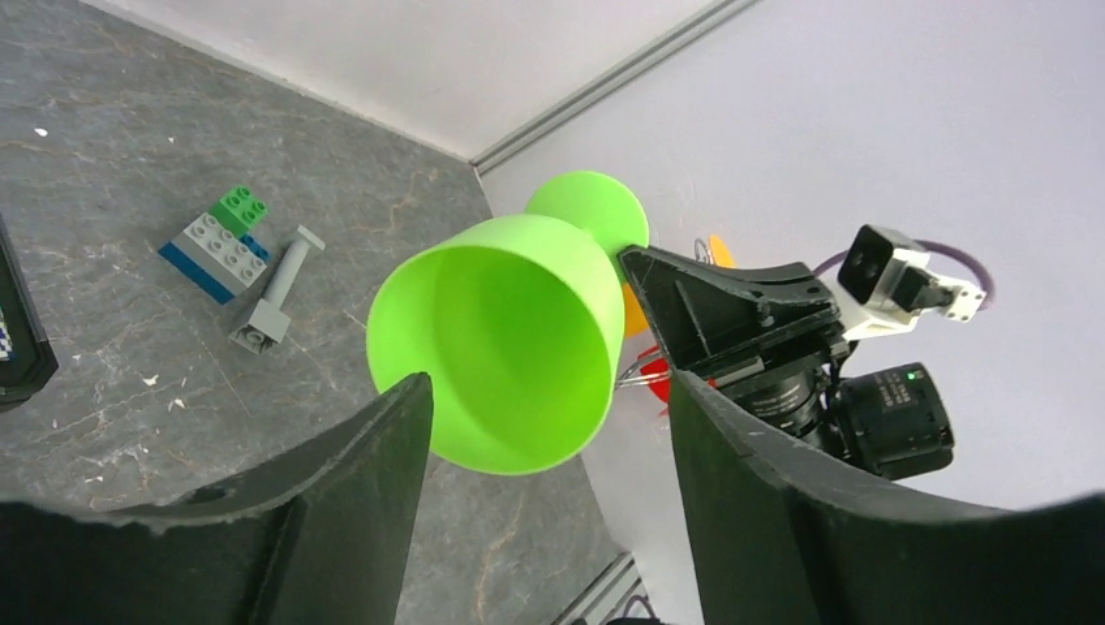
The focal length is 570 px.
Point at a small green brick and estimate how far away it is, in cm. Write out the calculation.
Position in the image: (240, 211)
Opposite edges: (224, 226), (253, 197)
Size in pixels = sqrt((253 - 224)^2 + (226 - 197)^2) = 41 px
Real size ≈ 3.5 cm
Depth = focal length * real size / size in pixels = 570 * 3.5 / 41 = 48.7 cm
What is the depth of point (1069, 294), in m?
0.676
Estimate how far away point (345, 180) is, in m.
0.688
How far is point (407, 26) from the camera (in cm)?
68.4
